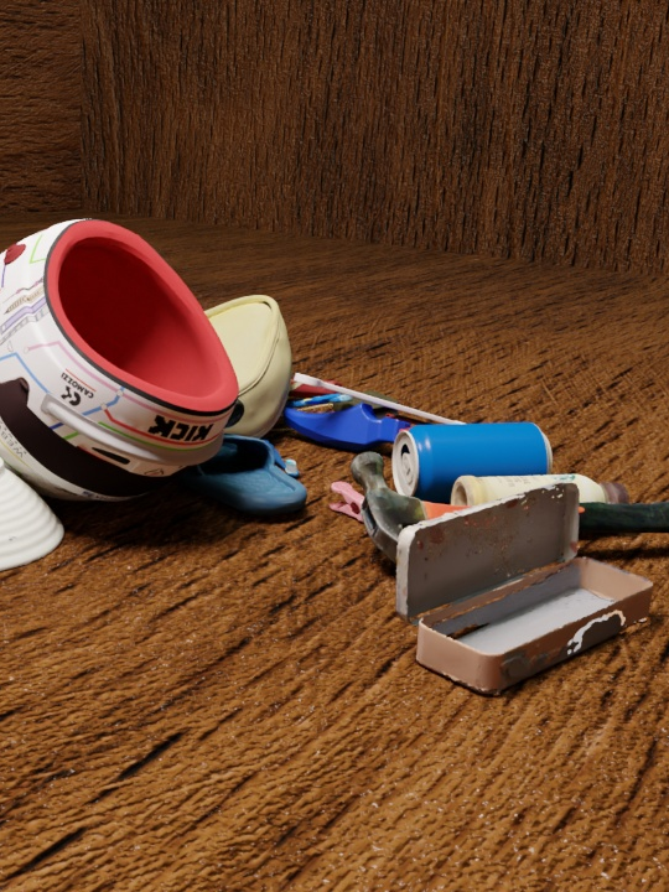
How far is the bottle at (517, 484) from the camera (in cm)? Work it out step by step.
Opposite edges: (450, 492), (626, 489)
Actual size parallel to the image plane: about 16.6 cm
Size in pixels = sqrt((626 - 450)^2 + (492 - 489)^2) = 176 px
Focal length: about 1140 px
Depth = focal length * actual size / size in pixels = 1140 * 16.6 / 176 = 107.5 cm
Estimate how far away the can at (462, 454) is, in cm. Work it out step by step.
Opposite edges: (392, 464), (552, 460)
Actual size parallel to the image plane: about 16.1 cm
Size in pixels = sqrt((552 - 392)^2 + (464 - 460)^2) = 160 px
Depth = focal length * actual size / size in pixels = 1140 * 16.1 / 160 = 114.7 cm
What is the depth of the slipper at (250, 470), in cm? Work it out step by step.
Opposite edges: (201, 463), (302, 508)
Actual size parallel to the image plane: about 11.2 cm
Size in pixels = sqrt((302 - 201)^2 + (508 - 463)^2) = 111 px
Depth = focal length * actual size / size in pixels = 1140 * 11.2 / 111 = 115.0 cm
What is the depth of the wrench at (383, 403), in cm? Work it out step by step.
Opposite edges: (291, 383), (464, 422)
Actual size parallel to the image plane: about 20.5 cm
Size in pixels = sqrt((464 - 291)^2 + (422 - 383)^2) = 177 px
Depth = focal length * actual size / size in pixels = 1140 * 20.5 / 177 = 132.0 cm
